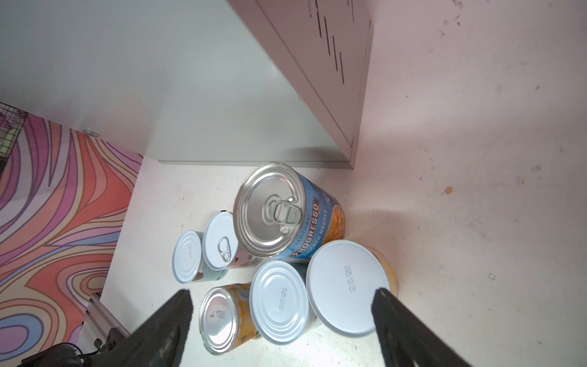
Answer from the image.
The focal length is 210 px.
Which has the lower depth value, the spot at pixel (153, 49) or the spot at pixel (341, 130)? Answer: The spot at pixel (153, 49)
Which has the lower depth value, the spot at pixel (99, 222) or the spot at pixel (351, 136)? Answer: The spot at pixel (351, 136)
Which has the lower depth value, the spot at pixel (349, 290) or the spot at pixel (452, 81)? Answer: The spot at pixel (349, 290)
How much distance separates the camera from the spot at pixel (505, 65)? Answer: 21cm
